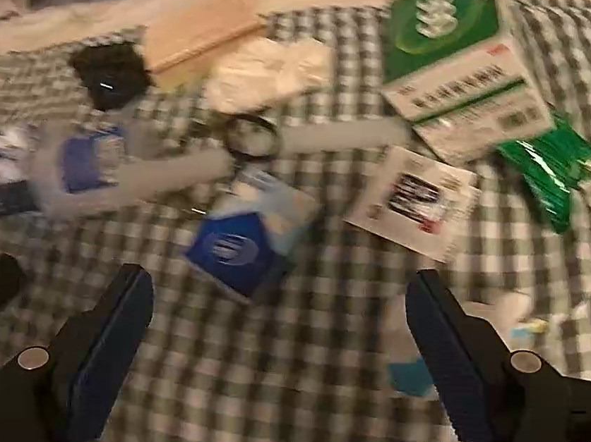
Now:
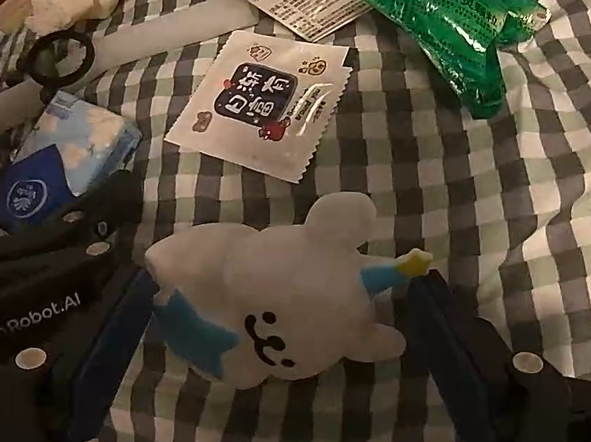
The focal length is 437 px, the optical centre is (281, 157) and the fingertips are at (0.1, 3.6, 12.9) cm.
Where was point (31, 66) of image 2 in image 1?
[226, 141]
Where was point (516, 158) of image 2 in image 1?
[575, 258]
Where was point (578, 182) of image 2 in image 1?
out of view
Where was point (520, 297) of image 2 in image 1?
[570, 340]
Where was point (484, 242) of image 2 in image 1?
[552, 307]
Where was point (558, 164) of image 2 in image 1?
out of view
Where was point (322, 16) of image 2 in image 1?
[463, 150]
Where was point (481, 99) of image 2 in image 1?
[558, 219]
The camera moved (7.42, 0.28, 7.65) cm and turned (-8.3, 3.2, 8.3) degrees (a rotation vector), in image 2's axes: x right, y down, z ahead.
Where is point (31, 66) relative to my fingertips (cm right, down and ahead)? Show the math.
Match in image 1: (226, 141)
Lens distortion: too large to triangulate
Estimated depth ≈ 20.0 cm
Right of the camera ≈ -13.2 cm
Down from the camera ≈ -4.8 cm
From the fingertips = (right, down, depth) − fingertips = (-13.2, -4.8, 20.0) − (0.1, 3.6, 12.9) = (-13.3, -8.4, 7.1) cm
Is that point where the fingertips would close? no
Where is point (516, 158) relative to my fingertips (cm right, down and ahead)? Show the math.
Match in image 1: (575, 258)
Lens distortion: too large to triangulate
Estimated depth ≈ 12.6 cm
Right of the camera ≈ 7.5 cm
Down from the camera ≈ 0.0 cm
From the fingertips = (right, down, depth) − fingertips = (7.5, 0.0, 12.6) − (0.1, 3.6, 12.9) = (7.4, -3.6, -0.3) cm
Is that point where the fingertips would close? no
